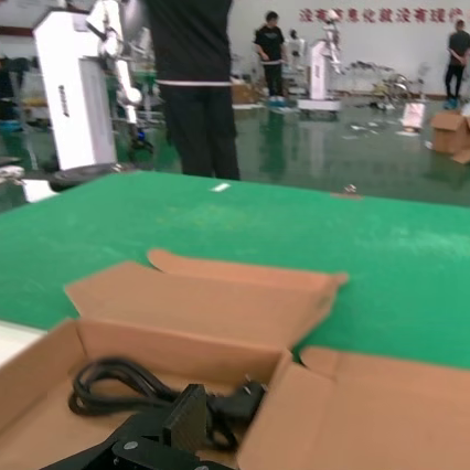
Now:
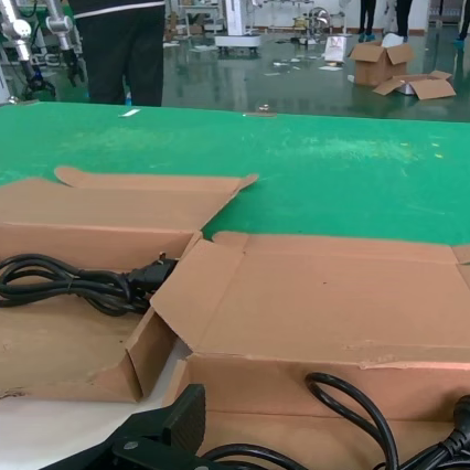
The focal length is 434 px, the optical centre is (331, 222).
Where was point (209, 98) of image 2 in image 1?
[287, 158]
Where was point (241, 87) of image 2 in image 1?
[319, 149]
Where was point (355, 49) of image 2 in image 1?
[435, 117]
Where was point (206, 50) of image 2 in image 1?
[289, 112]
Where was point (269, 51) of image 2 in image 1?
[348, 114]
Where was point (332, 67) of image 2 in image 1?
[409, 133]
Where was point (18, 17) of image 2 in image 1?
[131, 85]
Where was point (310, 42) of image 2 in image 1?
[388, 107]
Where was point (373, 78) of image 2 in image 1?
[451, 146]
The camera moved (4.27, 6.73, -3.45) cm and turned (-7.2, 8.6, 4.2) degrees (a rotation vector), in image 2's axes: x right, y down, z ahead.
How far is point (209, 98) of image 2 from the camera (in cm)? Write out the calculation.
In image 1: (287, 158)
Lens distortion: small
Without the rotation = (287, 158) rotated by (7.2, -8.6, -4.2) degrees = (211, 104)
Disparity in y = 104 - 98 = 6 px, too small to triangulate
Depth by eye ~ 352.2 cm
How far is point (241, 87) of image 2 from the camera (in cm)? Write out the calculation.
In image 1: (319, 149)
Lens distortion: small
Without the rotation = (319, 149) rotated by (7.2, -8.6, -4.2) degrees = (244, 93)
Disparity in y = 93 - 87 = 6 px, too small to triangulate
Depth by eye ~ 388.8 cm
